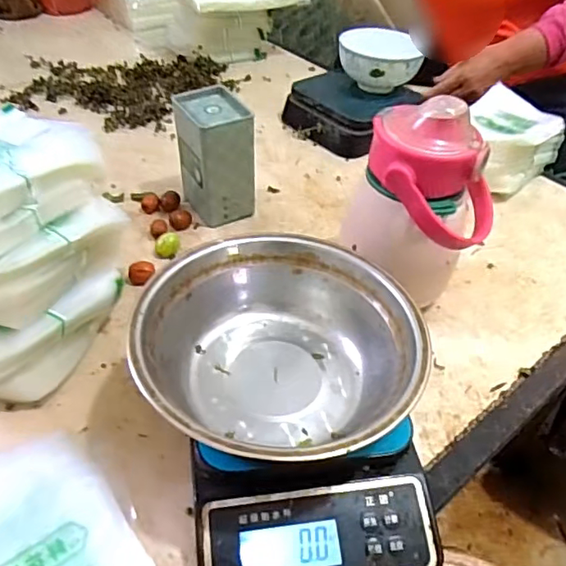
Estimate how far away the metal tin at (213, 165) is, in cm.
60.5
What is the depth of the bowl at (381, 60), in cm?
77.9
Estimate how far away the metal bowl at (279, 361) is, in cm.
37.9
